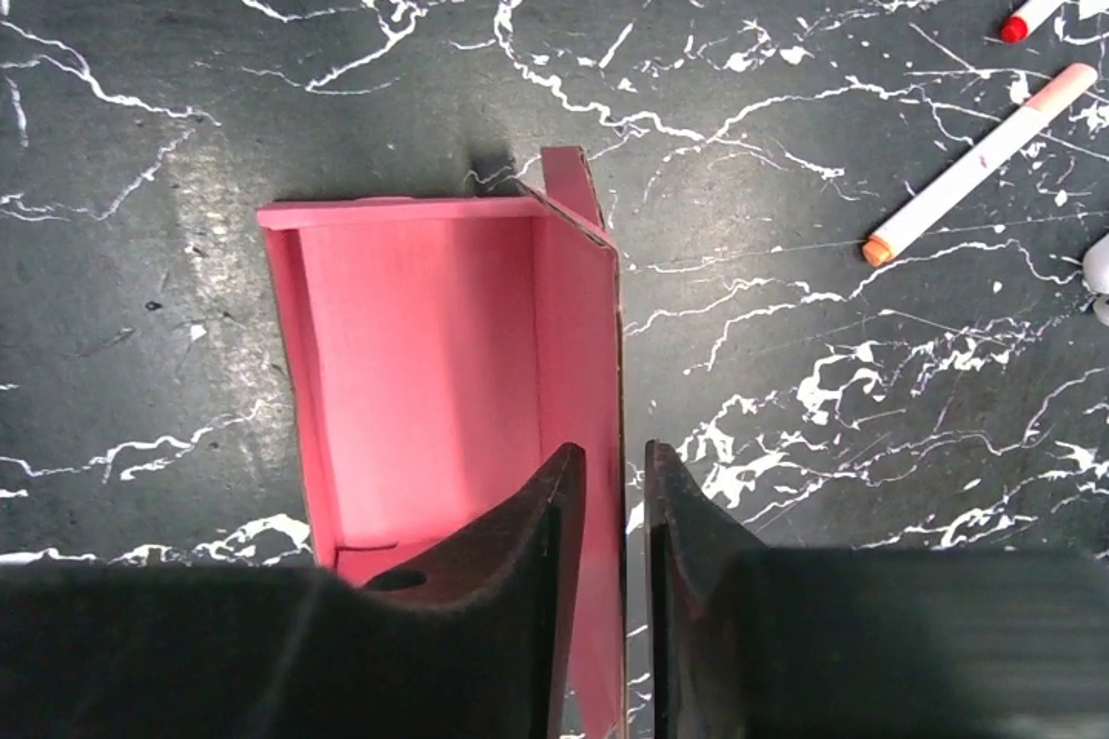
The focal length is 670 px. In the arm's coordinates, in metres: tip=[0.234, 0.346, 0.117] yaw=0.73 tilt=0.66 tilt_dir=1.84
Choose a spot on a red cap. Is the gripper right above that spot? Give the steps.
Red cap: at (1014, 30)
Going straight down, the gripper lands at: (535, 358)
Gap right in the image ≈ 0.193 m
Gap up in the image ≈ 0.115 m
Image right, in the arm's axes = (cos(yaw), sin(yaw)) = (cos(0.73), sin(0.73)) = (0.745, 0.667)
Image up, in the arm's axes = (-sin(yaw), cos(yaw)) = (-0.667, 0.745)
Move = gap right * image right + gap up * image up = 0.193 * (0.745, 0.667) + 0.115 * (-0.667, 0.745) = (0.067, 0.214) m
New position = tip + move = (0.234, 0.346) + (0.067, 0.214) = (0.301, 0.560) m
Length of the move = sqrt(0.067^2 + 0.214^2) = 0.224 m
Lined up (within 0.02 m)? 0.224 >= 0.02, so no
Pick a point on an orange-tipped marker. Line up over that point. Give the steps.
Orange-tipped marker: at (1023, 123)
Going straight down, the gripper lands at: (535, 358)
Gap right in the image ≈ 0.204 m
Gap up in the image ≈ 0.081 m
Image right, in the arm's axes = (cos(yaw), sin(yaw)) = (cos(0.73), sin(0.73)) = (0.745, 0.667)
Image up, in the arm's axes = (-sin(yaw), cos(yaw)) = (-0.667, 0.745)
Move = gap right * image right + gap up * image up = 0.204 * (0.745, 0.667) + 0.081 * (-0.667, 0.745) = (0.098, 0.196) m
New position = tip + move = (0.234, 0.346) + (0.098, 0.196) = (0.332, 0.542) m
Length of the move = sqrt(0.098^2 + 0.196^2) = 0.219 m
Lined up to begin with (within 0.02 m)? 0.219 >= 0.02, so no
